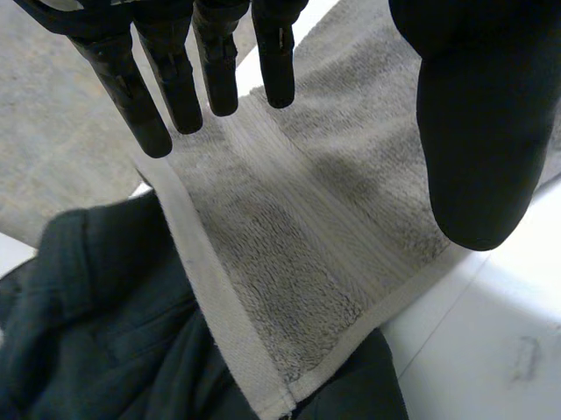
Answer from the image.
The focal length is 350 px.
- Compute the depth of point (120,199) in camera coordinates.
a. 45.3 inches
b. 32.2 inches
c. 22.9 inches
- c.
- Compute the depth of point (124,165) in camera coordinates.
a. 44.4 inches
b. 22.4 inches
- b.
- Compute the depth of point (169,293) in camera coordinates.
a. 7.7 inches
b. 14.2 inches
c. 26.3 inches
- a.
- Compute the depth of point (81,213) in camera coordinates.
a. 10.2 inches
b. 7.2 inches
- b.
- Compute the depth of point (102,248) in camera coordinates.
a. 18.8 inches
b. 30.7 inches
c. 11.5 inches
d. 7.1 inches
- d.
